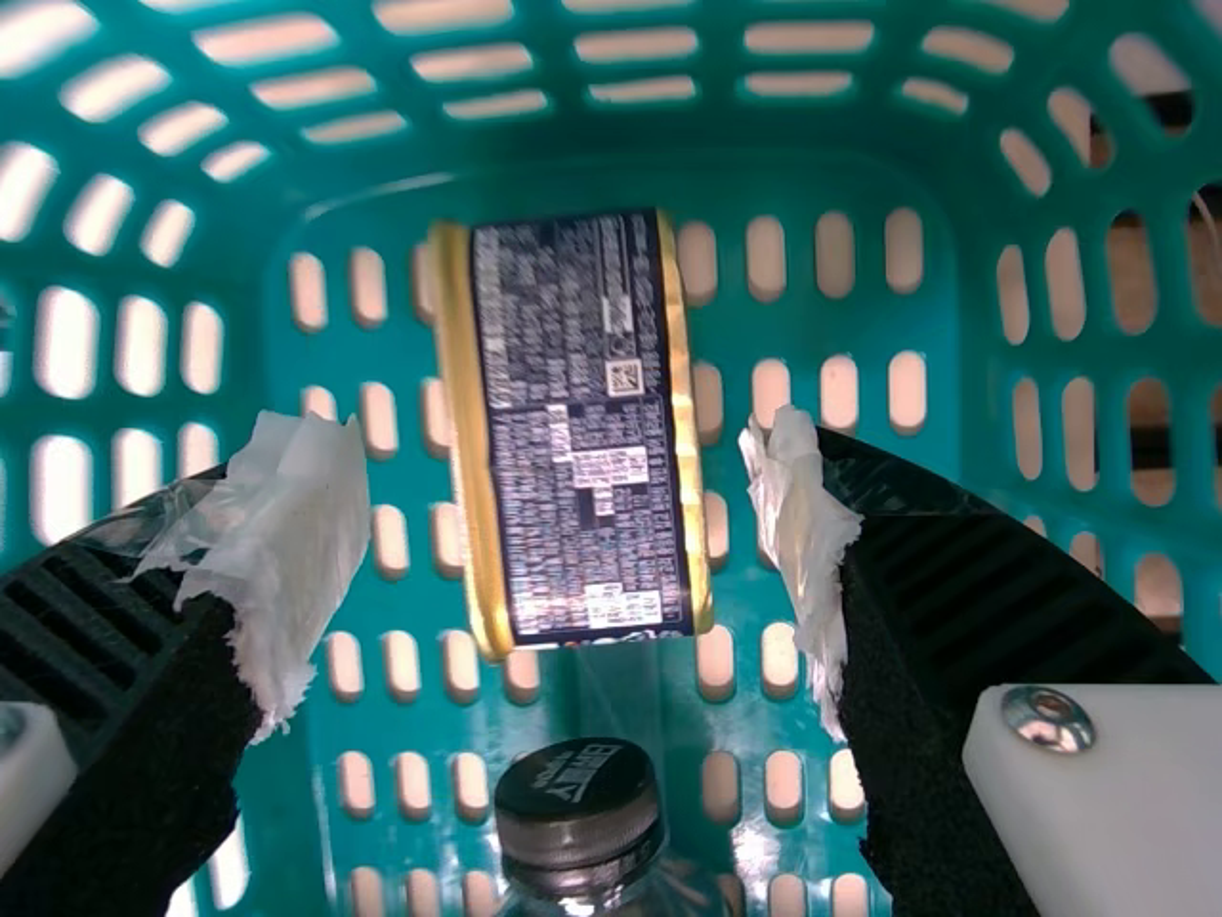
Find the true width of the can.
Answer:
Best guess: 0.049 m.
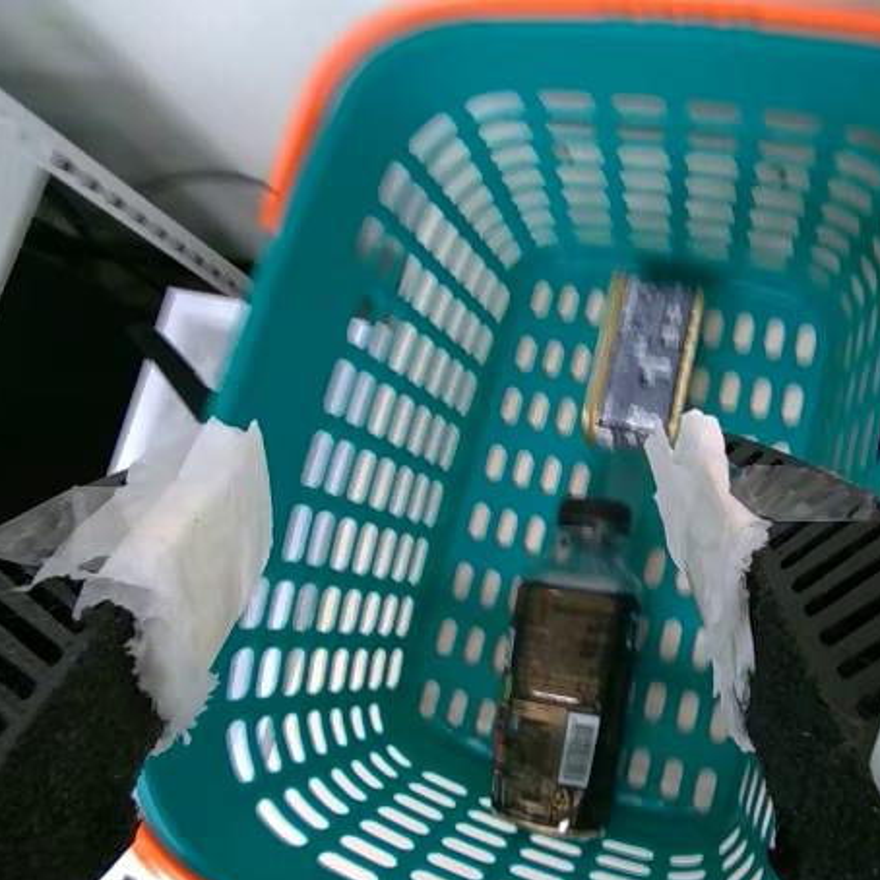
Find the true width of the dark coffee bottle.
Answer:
Best guess: 0.059 m.
